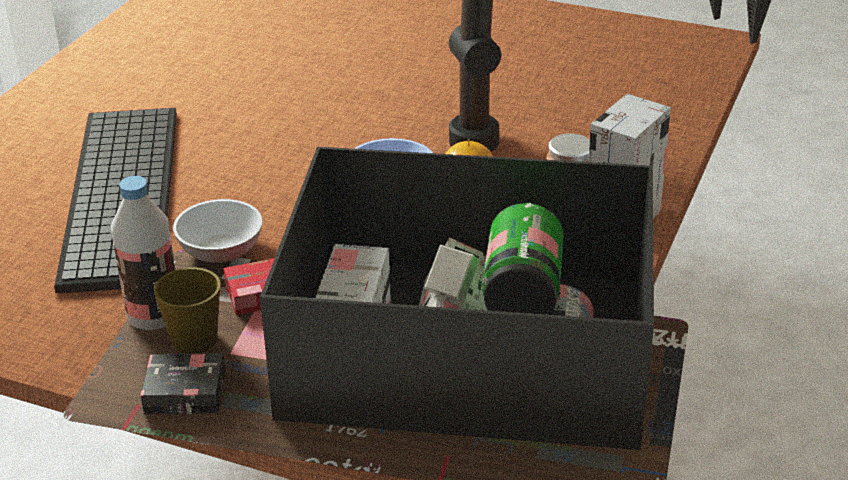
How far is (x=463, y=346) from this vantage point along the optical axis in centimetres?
139.5

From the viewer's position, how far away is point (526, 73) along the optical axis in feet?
7.020

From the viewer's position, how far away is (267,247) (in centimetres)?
176.1

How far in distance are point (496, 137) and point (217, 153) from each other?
40.1 centimetres

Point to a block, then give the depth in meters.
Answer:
[452,273], 1.509 meters

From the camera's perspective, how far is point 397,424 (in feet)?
4.823

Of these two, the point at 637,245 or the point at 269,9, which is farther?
the point at 269,9

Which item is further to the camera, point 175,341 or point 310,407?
point 175,341

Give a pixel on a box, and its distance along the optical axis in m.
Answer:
(183, 383), 1.500 m

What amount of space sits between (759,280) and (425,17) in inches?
41.37

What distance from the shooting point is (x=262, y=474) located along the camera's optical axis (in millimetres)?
2462

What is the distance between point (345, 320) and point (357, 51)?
902 mm

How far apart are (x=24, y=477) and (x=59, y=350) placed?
3.170ft

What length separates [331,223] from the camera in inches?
66.68

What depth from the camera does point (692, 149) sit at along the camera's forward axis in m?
1.945

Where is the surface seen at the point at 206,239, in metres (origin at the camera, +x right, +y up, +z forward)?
(-0.283, 0.001, 1.769)

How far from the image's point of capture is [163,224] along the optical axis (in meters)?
1.567

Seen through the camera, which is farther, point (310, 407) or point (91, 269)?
point (91, 269)

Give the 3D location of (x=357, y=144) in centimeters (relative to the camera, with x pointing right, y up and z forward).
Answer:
(-9.6, 13.8, 197.0)
